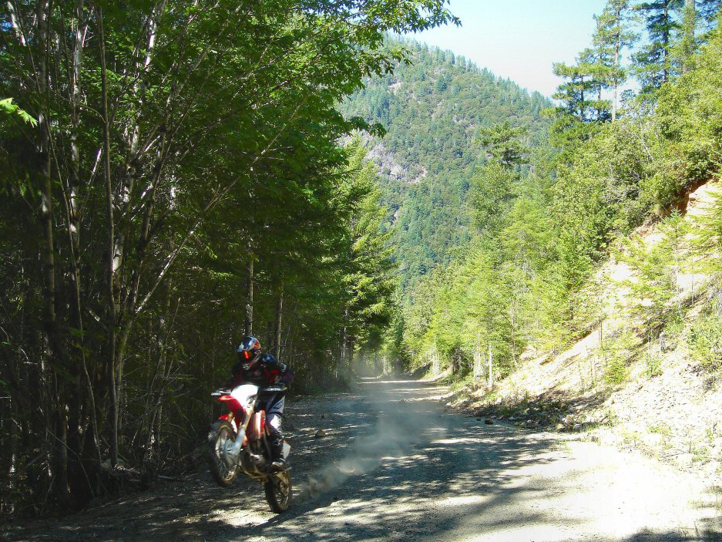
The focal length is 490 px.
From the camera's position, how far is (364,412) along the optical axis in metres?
17.8

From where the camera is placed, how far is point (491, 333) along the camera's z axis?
2537 cm

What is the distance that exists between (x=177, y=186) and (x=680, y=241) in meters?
13.2

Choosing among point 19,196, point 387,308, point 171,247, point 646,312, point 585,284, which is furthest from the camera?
point 387,308

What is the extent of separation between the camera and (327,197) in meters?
12.2

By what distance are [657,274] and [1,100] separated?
1495cm

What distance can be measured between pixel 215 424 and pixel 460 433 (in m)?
8.12

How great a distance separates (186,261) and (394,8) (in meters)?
5.40

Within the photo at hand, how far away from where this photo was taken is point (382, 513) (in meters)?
5.64

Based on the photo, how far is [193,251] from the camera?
8705 mm

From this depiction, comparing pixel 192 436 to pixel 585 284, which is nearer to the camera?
pixel 192 436

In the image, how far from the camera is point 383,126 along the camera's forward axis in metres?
8.47

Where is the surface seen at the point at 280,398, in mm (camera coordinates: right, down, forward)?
(-1022, 1615, 6197)

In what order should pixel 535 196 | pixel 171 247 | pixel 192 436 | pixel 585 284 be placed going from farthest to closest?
pixel 535 196, pixel 585 284, pixel 192 436, pixel 171 247

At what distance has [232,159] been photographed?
778 cm

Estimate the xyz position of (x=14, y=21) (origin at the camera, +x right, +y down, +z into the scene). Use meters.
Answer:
(-4.21, -3.02, 6.11)

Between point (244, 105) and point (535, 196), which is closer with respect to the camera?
point (244, 105)

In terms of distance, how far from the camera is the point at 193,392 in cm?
1086

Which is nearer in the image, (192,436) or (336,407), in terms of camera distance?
(192,436)

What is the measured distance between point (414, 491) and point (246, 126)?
18.7ft

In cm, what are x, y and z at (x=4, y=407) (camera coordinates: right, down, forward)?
(-479, 184, 666)

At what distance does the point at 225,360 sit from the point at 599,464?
7.17 metres

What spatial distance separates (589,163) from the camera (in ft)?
86.5
